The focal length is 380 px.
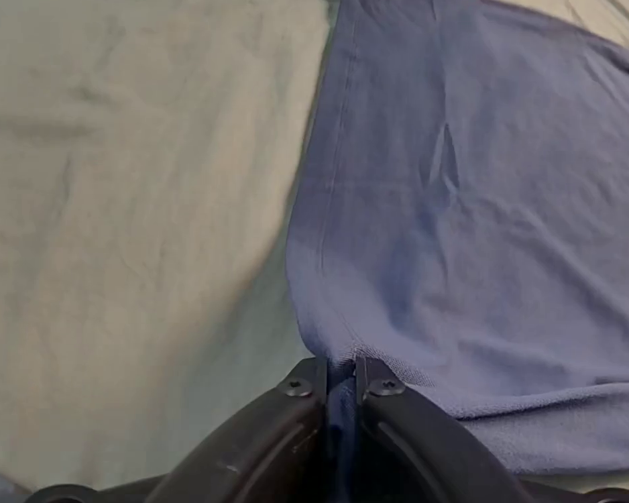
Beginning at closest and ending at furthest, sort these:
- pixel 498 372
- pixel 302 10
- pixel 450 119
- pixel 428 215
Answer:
1. pixel 498 372
2. pixel 428 215
3. pixel 450 119
4. pixel 302 10

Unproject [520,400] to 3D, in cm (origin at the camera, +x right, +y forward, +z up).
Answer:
(9.7, 16.0, -7.5)

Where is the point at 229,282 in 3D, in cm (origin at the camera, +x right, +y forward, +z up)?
(-4.4, 19.4, -1.6)

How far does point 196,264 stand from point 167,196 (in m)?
0.048

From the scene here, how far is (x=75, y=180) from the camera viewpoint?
213mm

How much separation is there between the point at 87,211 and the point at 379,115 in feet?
0.654

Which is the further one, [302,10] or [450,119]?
[302,10]

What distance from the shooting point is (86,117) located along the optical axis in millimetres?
235

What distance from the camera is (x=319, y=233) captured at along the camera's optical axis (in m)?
0.204

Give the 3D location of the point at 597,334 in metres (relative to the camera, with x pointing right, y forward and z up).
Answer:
(0.165, 0.183, -0.056)

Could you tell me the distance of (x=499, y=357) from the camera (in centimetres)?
17.6

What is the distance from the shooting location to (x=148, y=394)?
168mm

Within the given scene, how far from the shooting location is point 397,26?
298mm

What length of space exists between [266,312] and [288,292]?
15 millimetres

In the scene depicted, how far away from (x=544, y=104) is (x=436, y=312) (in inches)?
8.67

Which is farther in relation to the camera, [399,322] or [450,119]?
[450,119]

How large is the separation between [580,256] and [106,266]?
28.3 cm

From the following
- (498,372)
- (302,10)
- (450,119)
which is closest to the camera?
(498,372)

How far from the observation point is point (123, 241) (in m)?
0.199

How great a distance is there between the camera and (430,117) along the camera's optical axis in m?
0.249

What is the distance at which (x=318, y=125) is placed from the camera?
0.783 ft

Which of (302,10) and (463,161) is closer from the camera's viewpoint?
(463,161)

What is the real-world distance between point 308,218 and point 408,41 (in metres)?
0.199
